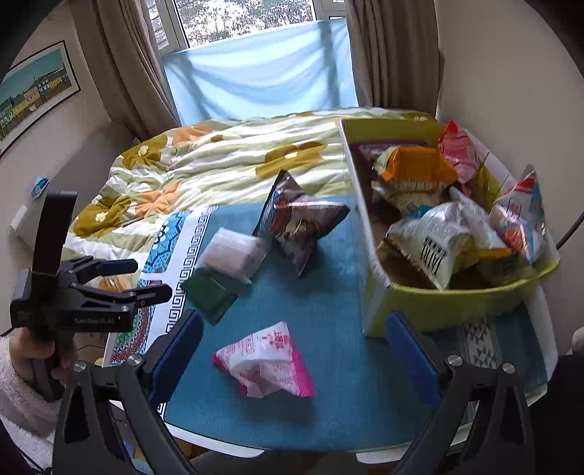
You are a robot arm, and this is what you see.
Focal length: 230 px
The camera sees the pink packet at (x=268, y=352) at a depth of 19.6 cm.
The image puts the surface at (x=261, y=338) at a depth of 21.2 cm.
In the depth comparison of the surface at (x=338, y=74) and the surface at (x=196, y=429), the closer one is the surface at (x=196, y=429).
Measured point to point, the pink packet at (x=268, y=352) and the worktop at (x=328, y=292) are 10.9 cm apart.
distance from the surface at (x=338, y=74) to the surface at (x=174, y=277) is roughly 140.5 cm
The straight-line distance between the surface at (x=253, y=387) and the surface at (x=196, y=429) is 10.8 cm.
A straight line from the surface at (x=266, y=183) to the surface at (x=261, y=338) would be 57.4 cm long.
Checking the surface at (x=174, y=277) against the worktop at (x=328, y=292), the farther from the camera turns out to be the surface at (x=174, y=277).
